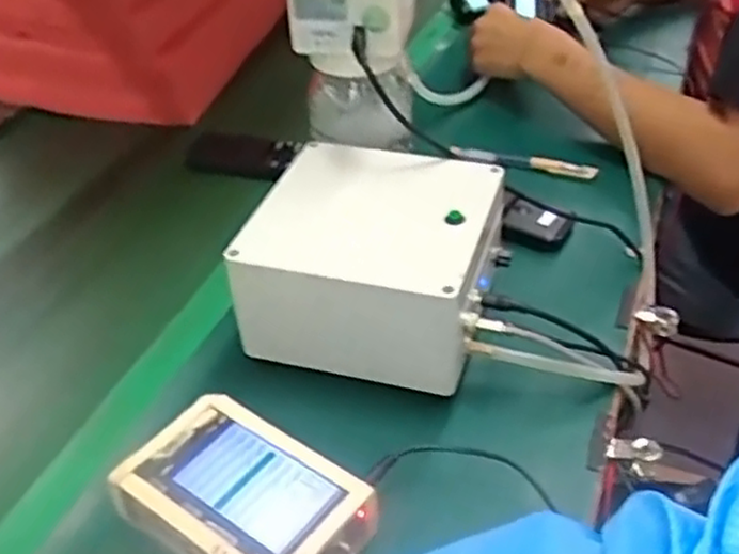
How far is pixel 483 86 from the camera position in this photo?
3.013 feet

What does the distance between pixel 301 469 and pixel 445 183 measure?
23.2cm

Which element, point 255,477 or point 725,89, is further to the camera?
point 725,89

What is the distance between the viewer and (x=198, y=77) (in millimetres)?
852

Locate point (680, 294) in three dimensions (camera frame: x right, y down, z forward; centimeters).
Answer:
(40.0, 2.2, 100.1)

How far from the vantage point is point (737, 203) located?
765 mm

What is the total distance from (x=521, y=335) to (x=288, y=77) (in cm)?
36.6

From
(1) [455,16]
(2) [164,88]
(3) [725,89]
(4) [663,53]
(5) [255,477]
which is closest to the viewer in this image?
(5) [255,477]

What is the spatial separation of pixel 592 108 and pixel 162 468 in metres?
0.550

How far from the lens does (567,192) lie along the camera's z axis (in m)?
0.773

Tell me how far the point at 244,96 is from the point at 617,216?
0.384m

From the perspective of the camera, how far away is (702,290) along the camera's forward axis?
0.980 metres

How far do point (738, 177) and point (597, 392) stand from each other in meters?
0.329

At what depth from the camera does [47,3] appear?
814 mm

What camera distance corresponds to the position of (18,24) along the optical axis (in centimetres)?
84.0

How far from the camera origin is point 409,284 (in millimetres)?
498

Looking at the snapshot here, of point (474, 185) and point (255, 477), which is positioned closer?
point (255, 477)

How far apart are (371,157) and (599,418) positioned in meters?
0.256

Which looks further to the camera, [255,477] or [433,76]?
[433,76]

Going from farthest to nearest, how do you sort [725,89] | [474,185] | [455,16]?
[455,16] > [725,89] > [474,185]

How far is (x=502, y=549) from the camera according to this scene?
0.409m

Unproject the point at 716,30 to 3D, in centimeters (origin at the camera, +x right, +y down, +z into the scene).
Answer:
(54.0, -38.4, 122.6)

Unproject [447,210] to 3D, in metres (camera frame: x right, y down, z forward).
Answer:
(0.054, -0.046, 0.549)
